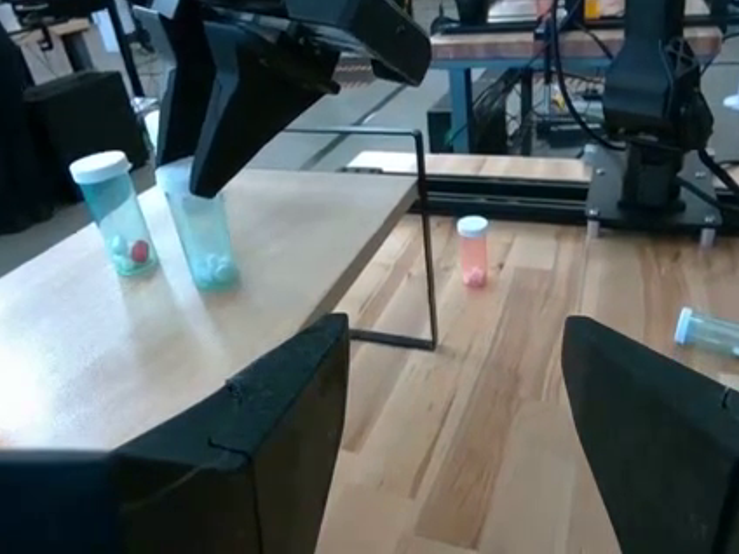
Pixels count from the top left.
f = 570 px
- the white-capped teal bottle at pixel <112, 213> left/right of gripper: Left.
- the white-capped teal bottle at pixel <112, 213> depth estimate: 286 millimeters.
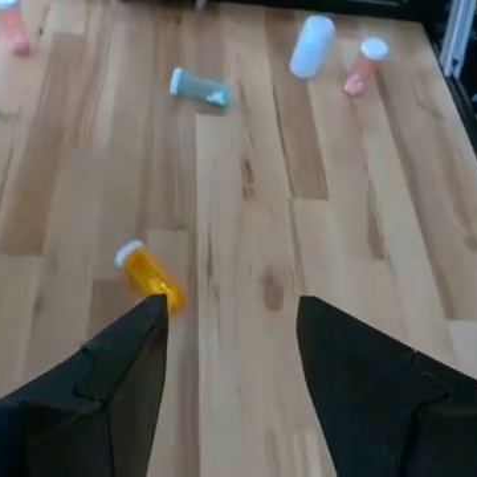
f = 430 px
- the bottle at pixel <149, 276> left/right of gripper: Left.
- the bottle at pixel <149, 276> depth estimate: 345 millimeters.
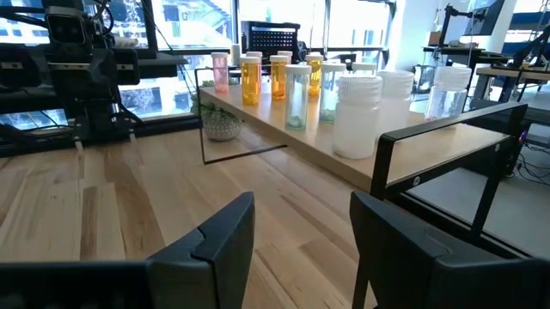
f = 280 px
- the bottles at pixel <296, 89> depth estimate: 270 millimeters.
